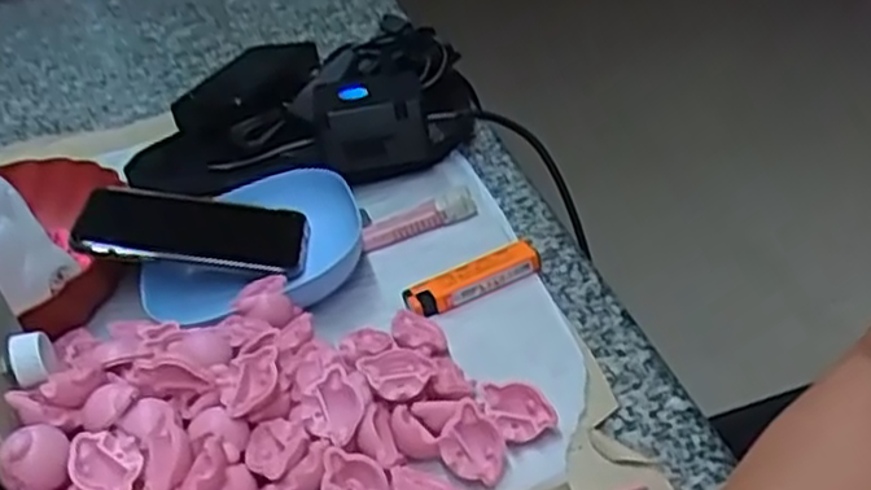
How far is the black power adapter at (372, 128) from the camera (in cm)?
68.8
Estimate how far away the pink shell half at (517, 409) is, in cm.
43.6
